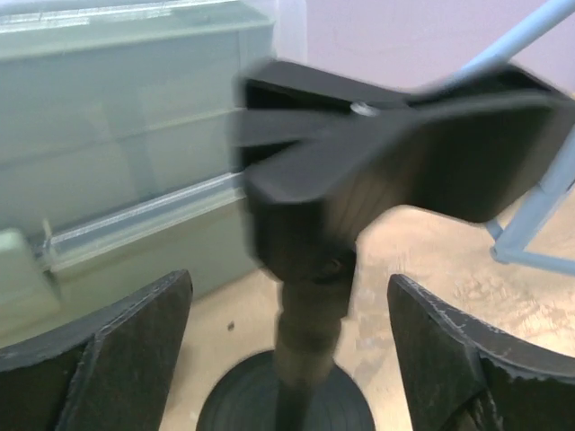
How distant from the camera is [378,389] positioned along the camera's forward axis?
0.263m

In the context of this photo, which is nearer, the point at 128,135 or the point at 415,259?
the point at 128,135

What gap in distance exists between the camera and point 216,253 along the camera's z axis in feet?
0.884

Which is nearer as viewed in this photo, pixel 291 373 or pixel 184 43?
pixel 291 373

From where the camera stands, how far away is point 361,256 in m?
0.345

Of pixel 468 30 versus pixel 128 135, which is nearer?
pixel 128 135

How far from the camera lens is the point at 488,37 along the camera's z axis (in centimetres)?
51.4

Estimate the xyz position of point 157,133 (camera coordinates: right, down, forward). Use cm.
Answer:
(-6.5, -4.1, 19.6)

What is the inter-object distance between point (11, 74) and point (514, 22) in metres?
0.589

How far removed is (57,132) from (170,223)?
70 mm

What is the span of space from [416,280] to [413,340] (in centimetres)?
24.0

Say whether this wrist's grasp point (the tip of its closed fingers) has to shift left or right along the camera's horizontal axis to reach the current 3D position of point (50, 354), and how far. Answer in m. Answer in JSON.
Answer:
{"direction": "left", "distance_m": 0.045}

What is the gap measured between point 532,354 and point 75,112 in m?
0.182

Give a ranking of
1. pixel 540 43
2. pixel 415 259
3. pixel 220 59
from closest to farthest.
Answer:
1. pixel 220 59
2. pixel 415 259
3. pixel 540 43

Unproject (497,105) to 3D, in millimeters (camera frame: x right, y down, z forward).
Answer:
(41, -22, 74)

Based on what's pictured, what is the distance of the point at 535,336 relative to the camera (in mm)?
298

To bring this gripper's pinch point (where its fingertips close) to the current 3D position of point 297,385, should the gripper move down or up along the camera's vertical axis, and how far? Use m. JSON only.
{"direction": "down", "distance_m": 0.045}

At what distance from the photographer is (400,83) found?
1.714 feet

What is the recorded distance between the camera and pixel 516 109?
0.074 metres

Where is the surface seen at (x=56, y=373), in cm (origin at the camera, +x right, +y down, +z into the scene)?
(-3.9, 2.7, 6.7)

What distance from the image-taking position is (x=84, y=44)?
0.513ft

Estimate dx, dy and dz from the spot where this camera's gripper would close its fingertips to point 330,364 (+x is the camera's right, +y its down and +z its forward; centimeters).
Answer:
(1.6, 3.2, 0.0)

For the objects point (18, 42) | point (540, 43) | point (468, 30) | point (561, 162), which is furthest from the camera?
point (540, 43)

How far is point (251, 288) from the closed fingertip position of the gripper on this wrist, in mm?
172

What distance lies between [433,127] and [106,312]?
0.302ft

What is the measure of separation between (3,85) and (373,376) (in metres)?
0.261

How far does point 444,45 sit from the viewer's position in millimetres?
502
